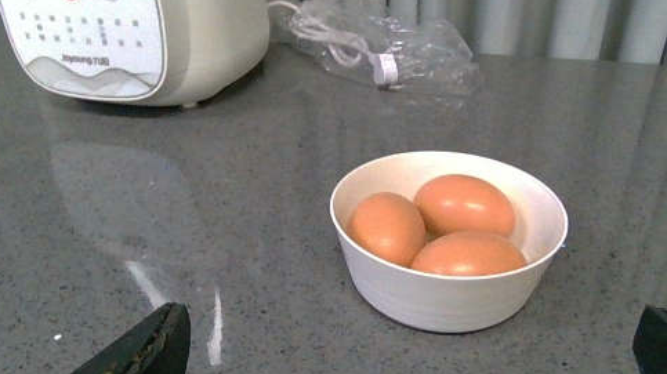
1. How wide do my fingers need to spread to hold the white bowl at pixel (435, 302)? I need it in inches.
about 4.1in
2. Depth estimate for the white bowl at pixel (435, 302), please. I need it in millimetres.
about 239mm
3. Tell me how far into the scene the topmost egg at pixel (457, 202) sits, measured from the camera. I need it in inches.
about 11.6in
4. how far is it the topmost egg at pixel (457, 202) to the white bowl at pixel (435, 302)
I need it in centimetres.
about 7.2cm
